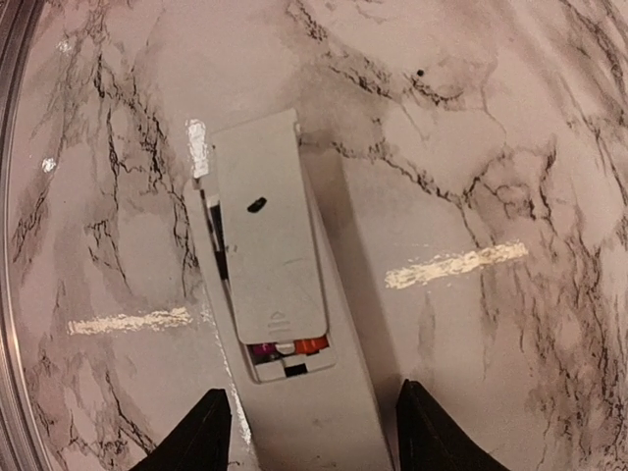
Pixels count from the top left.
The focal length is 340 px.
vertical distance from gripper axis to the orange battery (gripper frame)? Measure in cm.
You need 2.6 cm up.
